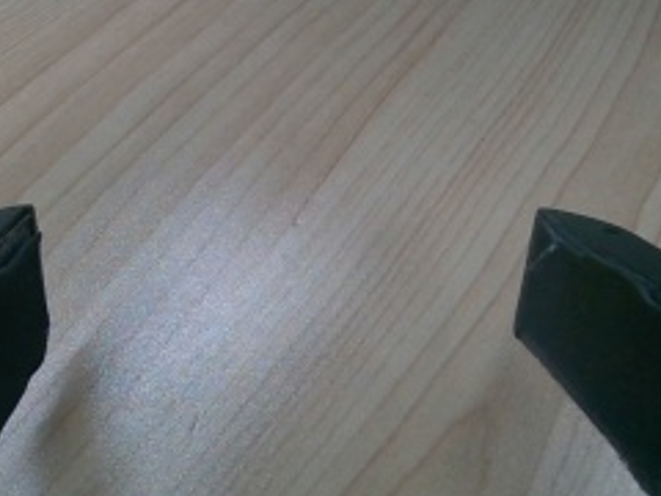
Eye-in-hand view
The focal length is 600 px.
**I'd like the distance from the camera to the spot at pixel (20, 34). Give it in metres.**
0.149 m

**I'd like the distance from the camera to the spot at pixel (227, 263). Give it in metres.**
0.129 m

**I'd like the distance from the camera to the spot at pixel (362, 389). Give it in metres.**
0.122 m

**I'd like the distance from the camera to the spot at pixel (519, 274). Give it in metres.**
0.141 m

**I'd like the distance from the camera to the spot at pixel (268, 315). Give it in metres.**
0.125 m

